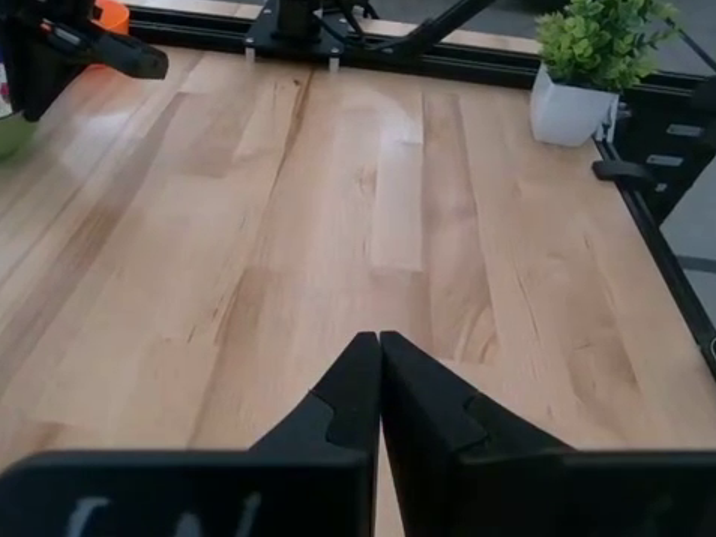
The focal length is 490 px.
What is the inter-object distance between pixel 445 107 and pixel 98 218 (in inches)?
16.04

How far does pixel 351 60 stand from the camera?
2.094ft

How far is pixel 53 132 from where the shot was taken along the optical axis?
18.34 inches

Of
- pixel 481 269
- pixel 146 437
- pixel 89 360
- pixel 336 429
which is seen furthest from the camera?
pixel 481 269

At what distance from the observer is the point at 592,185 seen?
509mm

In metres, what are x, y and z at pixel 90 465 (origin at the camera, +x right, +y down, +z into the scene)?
(-0.019, 0.014, 0.034)

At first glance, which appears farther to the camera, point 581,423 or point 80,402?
point 581,423

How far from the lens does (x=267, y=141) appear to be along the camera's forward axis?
496 mm

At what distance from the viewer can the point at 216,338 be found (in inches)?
12.67

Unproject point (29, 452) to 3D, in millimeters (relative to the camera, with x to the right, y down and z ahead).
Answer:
(-179, 100, 254)

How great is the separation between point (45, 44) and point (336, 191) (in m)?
0.254

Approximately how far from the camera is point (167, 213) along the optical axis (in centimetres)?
40.2

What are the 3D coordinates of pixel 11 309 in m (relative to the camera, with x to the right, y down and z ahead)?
(-0.235, 0.028, 0.317)

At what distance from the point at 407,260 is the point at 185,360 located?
0.613 ft

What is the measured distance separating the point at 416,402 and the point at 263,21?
0.698 m

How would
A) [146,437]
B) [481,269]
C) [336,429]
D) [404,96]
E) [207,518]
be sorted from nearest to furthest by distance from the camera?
[207,518], [336,429], [146,437], [481,269], [404,96]

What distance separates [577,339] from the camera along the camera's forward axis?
358 mm

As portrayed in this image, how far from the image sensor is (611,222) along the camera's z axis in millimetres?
465

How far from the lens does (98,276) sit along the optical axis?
1.135 feet

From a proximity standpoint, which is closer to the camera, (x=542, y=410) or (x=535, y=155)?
(x=542, y=410)
